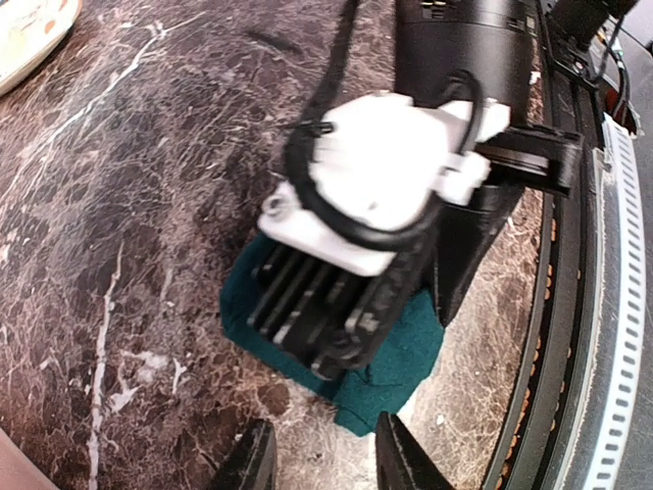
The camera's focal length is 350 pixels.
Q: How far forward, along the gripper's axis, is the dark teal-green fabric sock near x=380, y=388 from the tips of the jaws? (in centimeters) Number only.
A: 4.6
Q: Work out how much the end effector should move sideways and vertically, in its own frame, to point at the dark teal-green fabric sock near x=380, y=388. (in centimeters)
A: right 2.5, then down 3.2
